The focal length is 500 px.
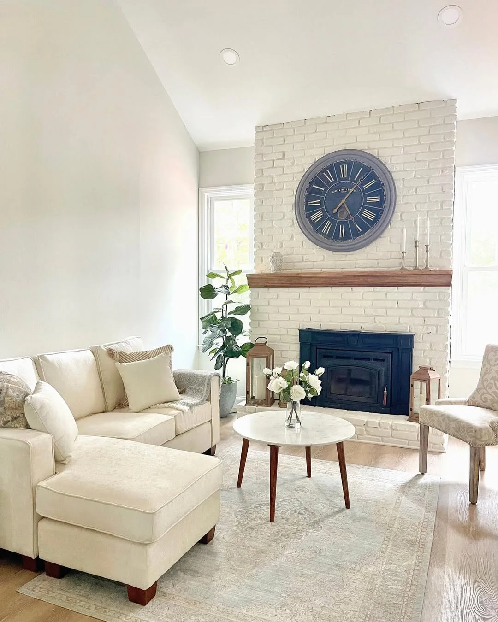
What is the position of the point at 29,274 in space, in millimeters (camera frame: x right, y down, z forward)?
(-1432, -236, 3244)

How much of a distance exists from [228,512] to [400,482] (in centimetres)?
122

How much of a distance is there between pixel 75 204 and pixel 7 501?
85.8 inches

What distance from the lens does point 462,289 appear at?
187 inches

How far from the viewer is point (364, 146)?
4.55m

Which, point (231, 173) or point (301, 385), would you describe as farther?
point (231, 173)

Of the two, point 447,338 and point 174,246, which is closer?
point 447,338

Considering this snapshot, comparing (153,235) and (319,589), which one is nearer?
(319,589)

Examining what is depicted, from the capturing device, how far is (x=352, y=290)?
14.9 ft

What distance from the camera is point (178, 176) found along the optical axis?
5.13m

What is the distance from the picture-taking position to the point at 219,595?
2.08 m

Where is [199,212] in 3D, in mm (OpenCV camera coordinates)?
(-553, -1114, 5594)

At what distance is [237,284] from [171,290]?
2.63ft

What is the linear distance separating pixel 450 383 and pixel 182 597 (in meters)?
3.52

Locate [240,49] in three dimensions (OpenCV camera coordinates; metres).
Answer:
(-0.07, -2.21, 4.20)

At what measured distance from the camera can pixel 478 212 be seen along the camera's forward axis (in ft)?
15.4

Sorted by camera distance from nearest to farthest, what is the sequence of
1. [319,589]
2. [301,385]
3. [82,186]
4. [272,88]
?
[319,589], [301,385], [82,186], [272,88]

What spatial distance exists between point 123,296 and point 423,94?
3095 millimetres

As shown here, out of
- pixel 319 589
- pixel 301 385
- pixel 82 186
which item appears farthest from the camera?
pixel 82 186

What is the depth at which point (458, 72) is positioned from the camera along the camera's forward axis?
13.2ft

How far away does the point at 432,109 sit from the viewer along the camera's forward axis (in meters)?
4.29

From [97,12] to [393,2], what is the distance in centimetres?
221

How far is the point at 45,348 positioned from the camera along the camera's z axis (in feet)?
11.2
